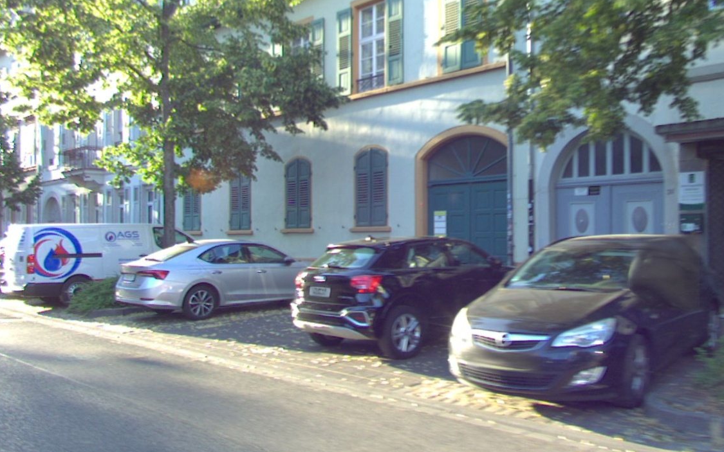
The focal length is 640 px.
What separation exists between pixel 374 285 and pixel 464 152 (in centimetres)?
1014

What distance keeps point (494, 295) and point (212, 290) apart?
7.65 meters

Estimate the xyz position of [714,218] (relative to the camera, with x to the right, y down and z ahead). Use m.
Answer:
(6.16, -0.12, 10.67)

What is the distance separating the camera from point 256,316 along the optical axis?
12987 mm

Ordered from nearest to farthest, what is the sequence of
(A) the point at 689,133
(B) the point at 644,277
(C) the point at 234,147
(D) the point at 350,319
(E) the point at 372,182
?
1. (B) the point at 644,277
2. (D) the point at 350,319
3. (A) the point at 689,133
4. (C) the point at 234,147
5. (E) the point at 372,182

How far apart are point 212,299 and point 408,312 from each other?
222 inches

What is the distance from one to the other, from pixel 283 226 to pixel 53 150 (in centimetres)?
2073

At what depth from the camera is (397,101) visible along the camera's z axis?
54.0 ft

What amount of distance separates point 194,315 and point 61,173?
24.8 meters

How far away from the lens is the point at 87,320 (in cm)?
1328

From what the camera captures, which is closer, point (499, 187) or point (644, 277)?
point (644, 277)

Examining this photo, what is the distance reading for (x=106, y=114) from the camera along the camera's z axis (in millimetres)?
16746

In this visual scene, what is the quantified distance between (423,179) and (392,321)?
8541 millimetres

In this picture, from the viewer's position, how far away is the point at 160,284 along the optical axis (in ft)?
38.8

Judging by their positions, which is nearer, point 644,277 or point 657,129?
point 644,277

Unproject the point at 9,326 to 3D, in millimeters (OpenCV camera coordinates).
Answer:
(-6552, 1845, 12770)

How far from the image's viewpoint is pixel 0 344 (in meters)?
10.5

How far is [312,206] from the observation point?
748 inches

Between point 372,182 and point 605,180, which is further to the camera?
point 372,182

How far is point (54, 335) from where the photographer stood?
11.3 meters

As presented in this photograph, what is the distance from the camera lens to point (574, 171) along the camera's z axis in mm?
14076

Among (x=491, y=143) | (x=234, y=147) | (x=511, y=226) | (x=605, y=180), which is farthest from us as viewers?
(x=234, y=147)

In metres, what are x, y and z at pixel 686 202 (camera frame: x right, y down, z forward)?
(5.82, -0.42, 10.98)
